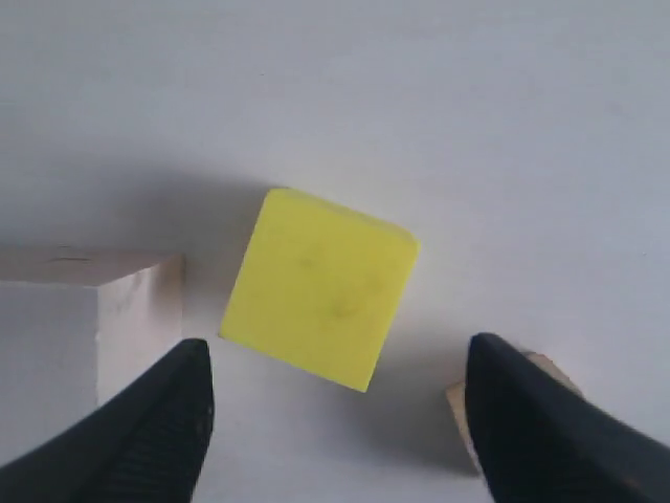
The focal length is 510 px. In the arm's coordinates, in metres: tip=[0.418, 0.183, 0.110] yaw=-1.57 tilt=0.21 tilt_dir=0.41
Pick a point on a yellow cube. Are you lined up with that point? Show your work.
Yellow cube: pixel (325, 272)
Spot straight below the gripper: (350, 291)
Error right in the picture ≈ -0.010 m
Error up in the picture ≈ 0.007 m
Picture right, in the arm's axes = (cos(yaw), sin(yaw)) = (cos(-1.57), sin(-1.57)) = (0.001, -1.000)
Picture up, in the arm's axes = (-sin(yaw), cos(yaw)) = (1.000, 0.001)
Move = error right × picture right + error up × picture up = -0.010 × (0.001, -1.000) + 0.007 × (1.000, 0.001) = (0.007, 0.010) m
Goal = tip + move = (0.418, 0.183) + (0.007, 0.010) = (0.425, 0.193) m
Length of the move = √(0.007² + 0.010²) = 0.012 m
Lined up (within 0.02 m)? 0.012 < 0.02, so yes
